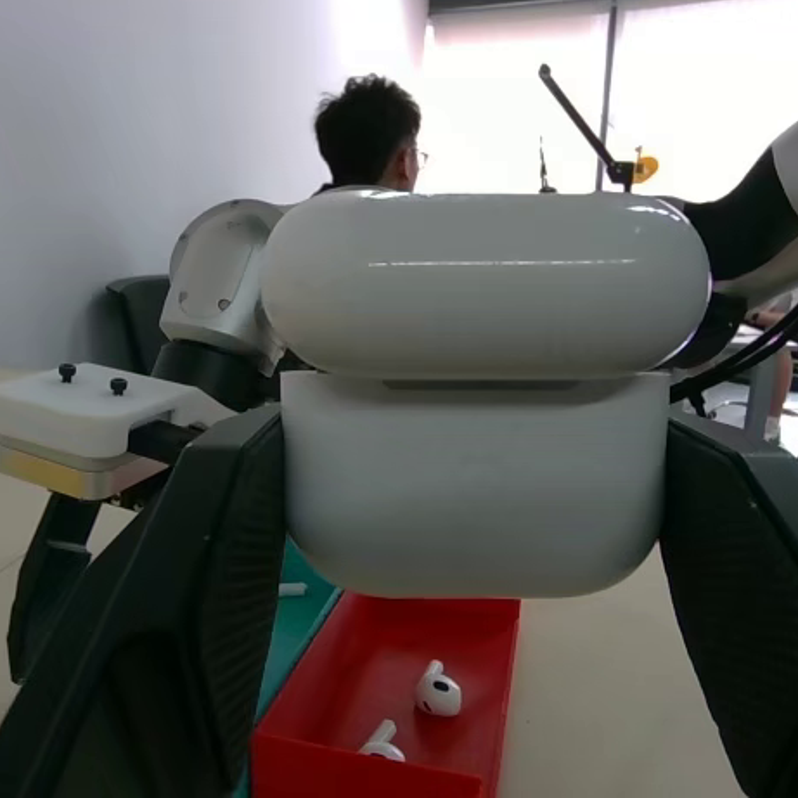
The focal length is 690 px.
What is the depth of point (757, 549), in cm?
6.8
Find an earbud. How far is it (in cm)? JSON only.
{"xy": [437, 693], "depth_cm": 28.5}
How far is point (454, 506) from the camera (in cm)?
8.6
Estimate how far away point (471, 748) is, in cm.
27.6
